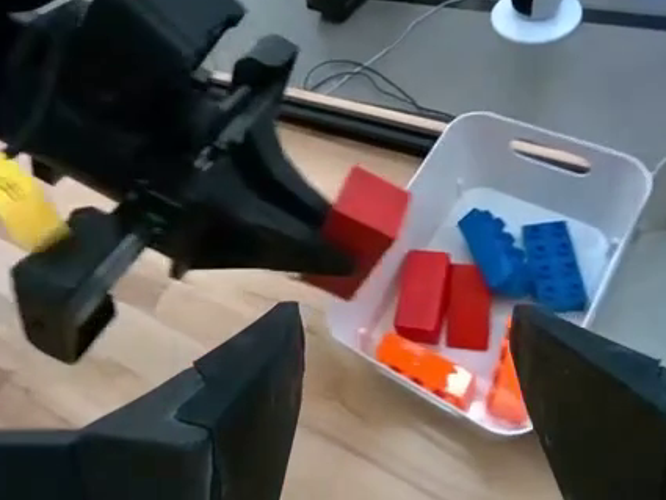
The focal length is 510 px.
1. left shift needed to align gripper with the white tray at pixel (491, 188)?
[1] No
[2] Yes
1
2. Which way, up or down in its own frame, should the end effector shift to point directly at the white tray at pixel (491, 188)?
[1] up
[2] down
2
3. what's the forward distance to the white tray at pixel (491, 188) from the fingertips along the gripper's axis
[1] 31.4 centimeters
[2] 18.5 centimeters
1
